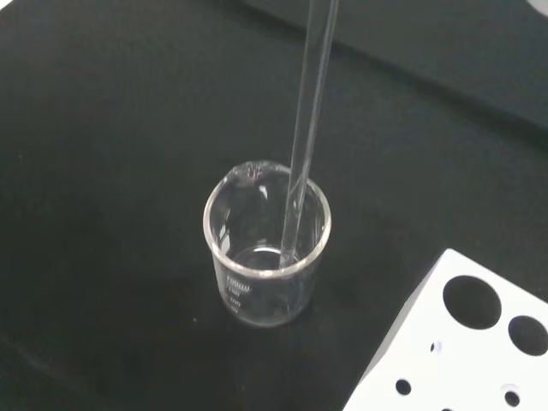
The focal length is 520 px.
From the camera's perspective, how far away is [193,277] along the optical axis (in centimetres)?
36.5

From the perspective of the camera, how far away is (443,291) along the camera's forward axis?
0.903 feet

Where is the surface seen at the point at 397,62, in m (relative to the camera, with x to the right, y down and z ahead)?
(0.111, -0.133, 0.483)

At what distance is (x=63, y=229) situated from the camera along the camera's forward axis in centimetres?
37.9

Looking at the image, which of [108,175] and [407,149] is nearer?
[108,175]

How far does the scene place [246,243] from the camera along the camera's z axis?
1.179ft

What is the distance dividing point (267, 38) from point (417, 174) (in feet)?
0.629

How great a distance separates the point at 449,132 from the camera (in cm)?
44.3

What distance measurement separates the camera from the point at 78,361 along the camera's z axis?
0.332m

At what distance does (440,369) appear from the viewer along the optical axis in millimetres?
256

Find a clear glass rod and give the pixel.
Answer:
(306, 120)

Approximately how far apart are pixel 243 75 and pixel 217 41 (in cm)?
4.9

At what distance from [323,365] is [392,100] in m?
0.240

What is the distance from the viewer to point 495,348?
26.1 cm

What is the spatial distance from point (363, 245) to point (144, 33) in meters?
0.282

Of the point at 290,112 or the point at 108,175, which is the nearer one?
the point at 108,175

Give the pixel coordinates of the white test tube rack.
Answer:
(445, 351)

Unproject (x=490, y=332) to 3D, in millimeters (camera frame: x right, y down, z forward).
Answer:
(107, 64, 265)

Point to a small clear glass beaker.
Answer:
[266,256]

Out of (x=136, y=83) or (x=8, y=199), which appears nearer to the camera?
(x=8, y=199)
